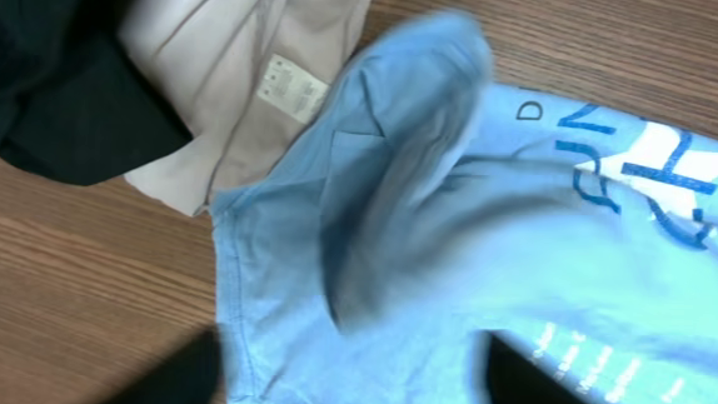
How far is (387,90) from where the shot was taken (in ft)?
0.81

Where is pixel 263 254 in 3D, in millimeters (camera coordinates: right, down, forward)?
(-67, 36, 282)

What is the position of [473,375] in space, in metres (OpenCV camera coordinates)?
(0.081, 0.123, 0.287)

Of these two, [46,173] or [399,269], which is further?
[399,269]

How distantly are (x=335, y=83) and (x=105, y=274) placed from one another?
0.22 m

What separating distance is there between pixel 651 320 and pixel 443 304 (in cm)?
13.6

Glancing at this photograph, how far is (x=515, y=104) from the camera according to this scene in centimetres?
25.0

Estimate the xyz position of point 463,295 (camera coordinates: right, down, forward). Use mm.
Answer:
(70, 63, 275)

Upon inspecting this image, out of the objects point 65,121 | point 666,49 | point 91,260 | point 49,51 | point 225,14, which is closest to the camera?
point 49,51

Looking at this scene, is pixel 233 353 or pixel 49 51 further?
pixel 233 353

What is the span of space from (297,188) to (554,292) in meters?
0.18

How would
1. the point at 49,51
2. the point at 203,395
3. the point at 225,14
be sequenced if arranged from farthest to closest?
1. the point at 225,14
2. the point at 49,51
3. the point at 203,395

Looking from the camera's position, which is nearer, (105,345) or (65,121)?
(65,121)

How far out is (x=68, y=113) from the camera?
0.16 meters

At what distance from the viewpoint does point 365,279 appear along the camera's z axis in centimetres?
27.6

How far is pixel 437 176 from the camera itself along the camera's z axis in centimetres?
25.7

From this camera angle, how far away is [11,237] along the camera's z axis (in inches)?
11.70

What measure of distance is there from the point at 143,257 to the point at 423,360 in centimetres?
21.5

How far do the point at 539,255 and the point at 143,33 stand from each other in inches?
9.86

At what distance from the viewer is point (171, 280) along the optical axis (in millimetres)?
294

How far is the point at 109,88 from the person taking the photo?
0.15 m

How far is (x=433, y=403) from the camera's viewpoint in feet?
0.96

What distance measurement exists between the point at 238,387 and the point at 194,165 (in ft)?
0.62
